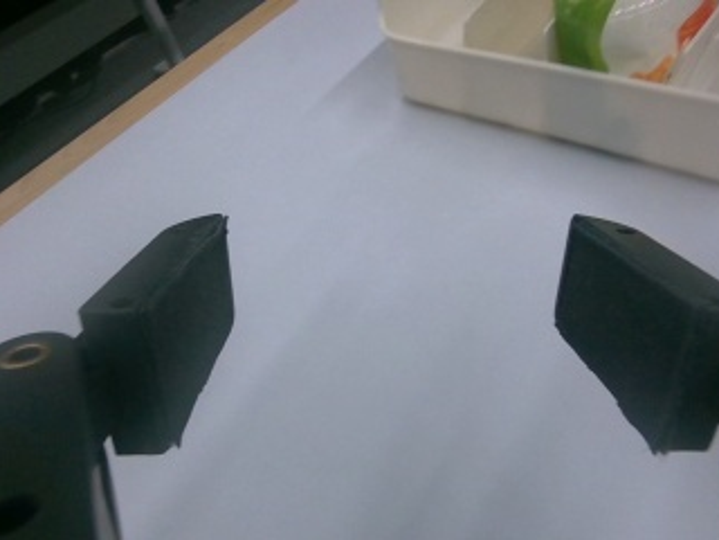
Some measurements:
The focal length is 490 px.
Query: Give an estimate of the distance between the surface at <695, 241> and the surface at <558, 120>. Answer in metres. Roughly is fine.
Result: Looks like 0.09 m.
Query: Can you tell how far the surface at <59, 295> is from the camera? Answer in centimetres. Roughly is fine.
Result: About 27 cm from the camera.
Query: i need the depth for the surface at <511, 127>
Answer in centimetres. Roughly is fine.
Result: Its depth is about 29 cm.
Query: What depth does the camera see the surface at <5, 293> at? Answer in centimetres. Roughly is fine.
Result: Around 28 cm.
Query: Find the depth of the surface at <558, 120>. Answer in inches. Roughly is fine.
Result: Roughly 10 in from the viewpoint.
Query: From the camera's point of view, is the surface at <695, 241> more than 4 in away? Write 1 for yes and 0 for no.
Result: 1
